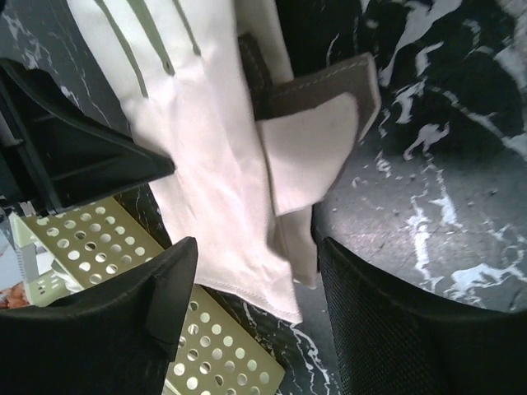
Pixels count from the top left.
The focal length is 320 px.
(1) With the camera's rightward direction counted as positive, is the sideways correction the gripper needs to line up with the dark grey strip seen at (127, 48) positive or negative?
[A] negative
[B] positive
Solution: [A] negative
(2) A stop to keep the dark grey strip seen at (127, 48) from being dragged toward the gripper should go on which side of the dark grey strip seen at (127, 48), right or left, in the camera's view?
[A] left
[B] right
Solution: [B] right
